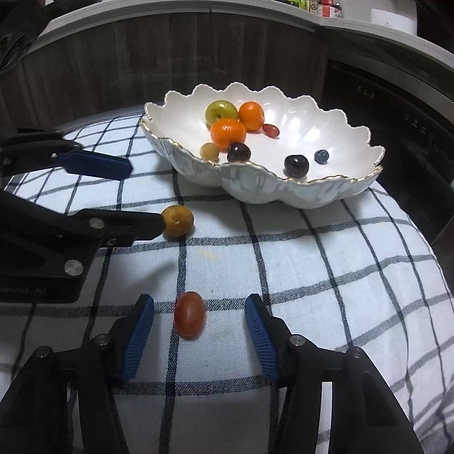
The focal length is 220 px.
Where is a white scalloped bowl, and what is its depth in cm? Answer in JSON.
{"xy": [329, 192], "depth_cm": 12.9}
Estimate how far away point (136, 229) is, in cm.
11.2
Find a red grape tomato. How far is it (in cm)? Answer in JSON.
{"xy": [189, 314], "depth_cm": 11.9}
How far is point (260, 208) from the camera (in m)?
0.195
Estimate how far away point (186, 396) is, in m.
0.099
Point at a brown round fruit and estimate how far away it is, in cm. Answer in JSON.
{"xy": [177, 220], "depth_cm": 16.1}
